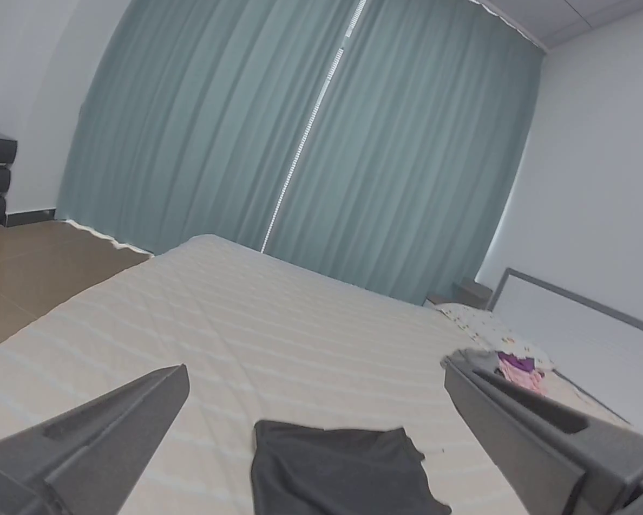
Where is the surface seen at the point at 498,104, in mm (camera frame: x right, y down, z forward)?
(1424, -1198, 1825)

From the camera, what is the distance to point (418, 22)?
5.306 ft

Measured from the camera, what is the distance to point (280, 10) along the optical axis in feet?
4.88

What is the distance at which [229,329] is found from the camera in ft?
2.25

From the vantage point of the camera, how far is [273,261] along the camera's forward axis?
4.977 ft

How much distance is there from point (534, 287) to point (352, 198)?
1.35m

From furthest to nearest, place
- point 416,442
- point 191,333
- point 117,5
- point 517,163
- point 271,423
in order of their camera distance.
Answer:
point 517,163
point 117,5
point 191,333
point 416,442
point 271,423

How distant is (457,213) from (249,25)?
2.02 meters

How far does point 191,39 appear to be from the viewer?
1472 millimetres

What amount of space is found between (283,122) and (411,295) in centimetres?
156.3

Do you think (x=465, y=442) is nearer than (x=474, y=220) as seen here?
Yes

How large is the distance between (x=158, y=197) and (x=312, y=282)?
120.4 cm

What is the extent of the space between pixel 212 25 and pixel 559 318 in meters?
2.88

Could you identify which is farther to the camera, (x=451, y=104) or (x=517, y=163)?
(x=517, y=163)

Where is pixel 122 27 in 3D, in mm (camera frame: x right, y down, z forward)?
(-1448, -1629, 1352)

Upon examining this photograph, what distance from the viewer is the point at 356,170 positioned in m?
1.83

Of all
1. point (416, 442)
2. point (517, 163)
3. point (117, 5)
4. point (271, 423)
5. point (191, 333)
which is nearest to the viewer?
point (271, 423)

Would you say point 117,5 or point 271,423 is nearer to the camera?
point 271,423

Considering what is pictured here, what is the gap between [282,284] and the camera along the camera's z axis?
120.8cm

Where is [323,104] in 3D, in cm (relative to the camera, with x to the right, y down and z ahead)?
(1.7, -100.1, 168.5)

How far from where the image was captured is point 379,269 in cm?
201.5

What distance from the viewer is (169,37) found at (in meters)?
1.45

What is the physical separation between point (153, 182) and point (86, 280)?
795mm
